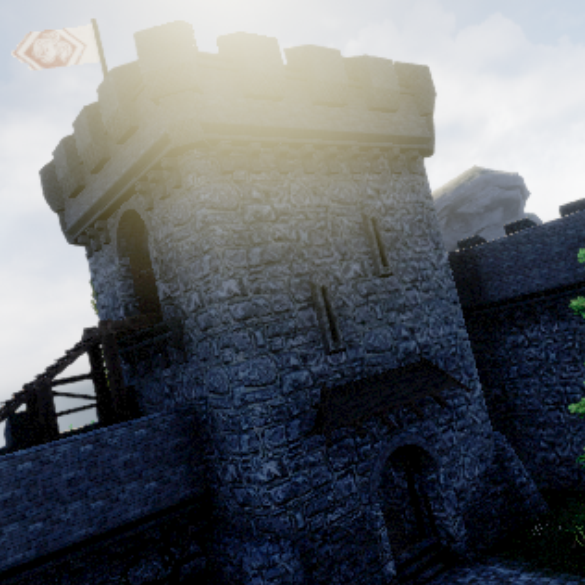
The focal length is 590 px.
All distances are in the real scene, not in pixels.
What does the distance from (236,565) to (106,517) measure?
3.68m

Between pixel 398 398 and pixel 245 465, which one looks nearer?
pixel 245 465

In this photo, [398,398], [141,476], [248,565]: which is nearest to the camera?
[248,565]

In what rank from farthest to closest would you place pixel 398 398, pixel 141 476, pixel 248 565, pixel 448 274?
1. pixel 448 274
2. pixel 398 398
3. pixel 141 476
4. pixel 248 565

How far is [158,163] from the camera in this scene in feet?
56.8

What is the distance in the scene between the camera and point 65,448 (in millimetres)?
15976

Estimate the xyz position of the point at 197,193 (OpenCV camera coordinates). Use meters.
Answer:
(-2.60, -2.77, 16.53)

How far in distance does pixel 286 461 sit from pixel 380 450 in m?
3.46

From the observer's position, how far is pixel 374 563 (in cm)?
1691

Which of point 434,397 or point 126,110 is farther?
point 434,397

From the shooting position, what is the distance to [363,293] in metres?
19.0

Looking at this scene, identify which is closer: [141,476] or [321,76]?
[141,476]

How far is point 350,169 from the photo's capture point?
19.7 m

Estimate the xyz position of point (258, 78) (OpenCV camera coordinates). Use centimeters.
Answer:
(-96, -620, 1706)

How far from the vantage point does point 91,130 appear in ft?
63.9

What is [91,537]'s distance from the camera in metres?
15.9

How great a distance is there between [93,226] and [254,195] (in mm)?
8105

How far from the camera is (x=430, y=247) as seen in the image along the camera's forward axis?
21.4m

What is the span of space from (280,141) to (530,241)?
1162 cm

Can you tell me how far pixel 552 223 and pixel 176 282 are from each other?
1445 centimetres

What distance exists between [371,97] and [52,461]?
1476 centimetres

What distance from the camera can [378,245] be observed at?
19.8 meters

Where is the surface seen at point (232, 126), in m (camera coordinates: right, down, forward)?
(-1.66, -4.69, 16.71)
